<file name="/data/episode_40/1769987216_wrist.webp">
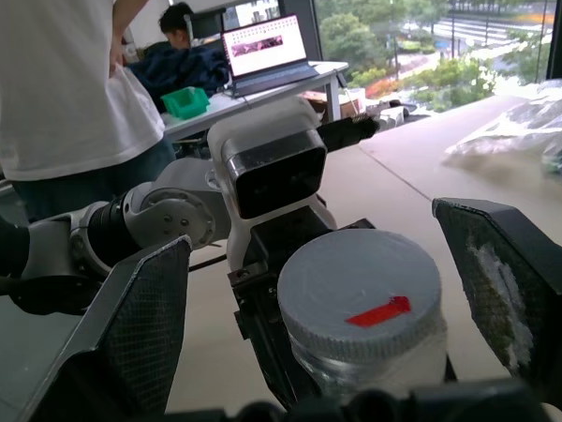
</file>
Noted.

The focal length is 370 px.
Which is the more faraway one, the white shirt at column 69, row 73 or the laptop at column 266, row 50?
the laptop
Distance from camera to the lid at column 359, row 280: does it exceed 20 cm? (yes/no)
no
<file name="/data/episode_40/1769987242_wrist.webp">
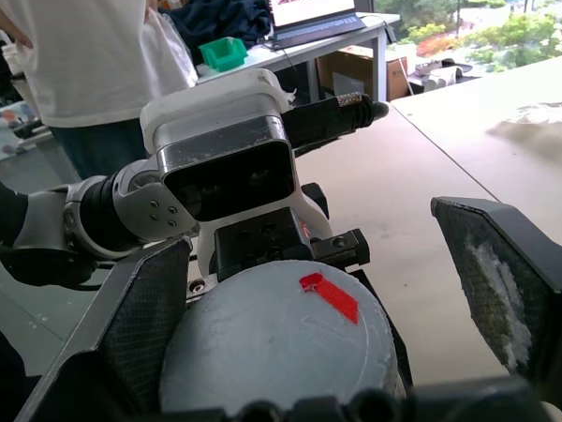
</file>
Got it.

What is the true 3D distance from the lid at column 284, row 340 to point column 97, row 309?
3.6 cm
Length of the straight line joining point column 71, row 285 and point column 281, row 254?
23.4 cm
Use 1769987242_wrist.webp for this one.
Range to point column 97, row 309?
6.6 cm
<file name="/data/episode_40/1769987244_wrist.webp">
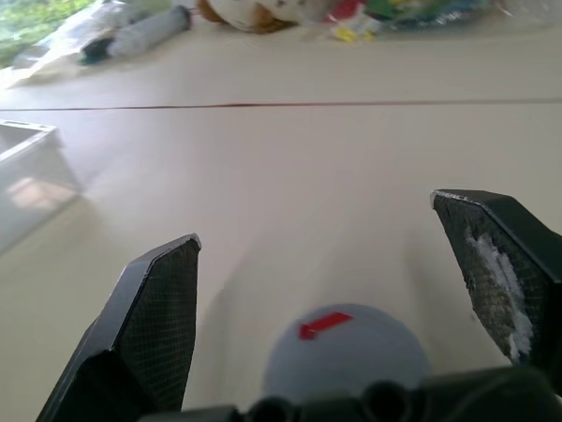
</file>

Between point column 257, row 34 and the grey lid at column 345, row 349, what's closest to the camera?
the grey lid at column 345, row 349
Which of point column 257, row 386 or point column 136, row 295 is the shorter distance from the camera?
point column 136, row 295
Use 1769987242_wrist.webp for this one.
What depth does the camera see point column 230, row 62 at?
124.0 cm
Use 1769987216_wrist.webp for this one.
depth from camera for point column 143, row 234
26.2 cm
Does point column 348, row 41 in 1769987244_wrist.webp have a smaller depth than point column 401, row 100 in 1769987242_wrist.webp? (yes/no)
yes
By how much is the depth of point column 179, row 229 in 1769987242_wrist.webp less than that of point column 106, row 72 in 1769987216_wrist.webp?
66.3 cm
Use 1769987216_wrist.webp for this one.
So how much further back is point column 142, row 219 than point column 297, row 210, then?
8.3 cm
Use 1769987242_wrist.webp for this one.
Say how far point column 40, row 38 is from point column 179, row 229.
90.0 cm
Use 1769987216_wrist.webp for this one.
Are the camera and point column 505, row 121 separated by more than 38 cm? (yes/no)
yes
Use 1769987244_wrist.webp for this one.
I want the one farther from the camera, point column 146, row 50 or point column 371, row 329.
point column 146, row 50
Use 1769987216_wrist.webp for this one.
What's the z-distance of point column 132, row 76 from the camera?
99.4 cm
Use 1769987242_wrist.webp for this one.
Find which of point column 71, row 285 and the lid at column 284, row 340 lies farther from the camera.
point column 71, row 285
